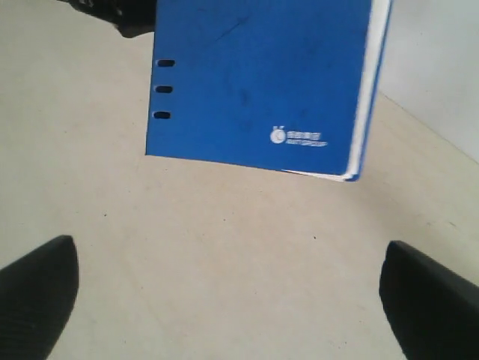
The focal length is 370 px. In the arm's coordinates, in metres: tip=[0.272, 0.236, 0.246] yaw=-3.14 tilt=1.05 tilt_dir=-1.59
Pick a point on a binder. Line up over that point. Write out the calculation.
Binder: pixel (254, 75)
Where the gripper would land: below the picture
Error right in the picture ≈ 0.004 m
Error up in the picture ≈ 0.063 m
Picture right, in the arm's axes = (cos(yaw), sin(yaw)) = (cos(-3.14), sin(-3.14)) = (-1.000, -0.002)
Picture up, in the arm's axes = (-sin(yaw), cos(yaw)) = (0.002, -1.000)
Move = error right × picture right + error up × picture up = 0.004 × (-1.000, -0.002) + 0.063 × (0.002, -1.000) = (-0.004, -0.063) m
New position = tip + move = (0.272, 0.236) + (-0.004, -0.063) = (0.268, 0.173) m
Distance to move = √((-0.004)² + (-0.063)²) = 0.063 m
Lined up before moving (within 0.02 m)? 0.063 ≥ 0.02, so no
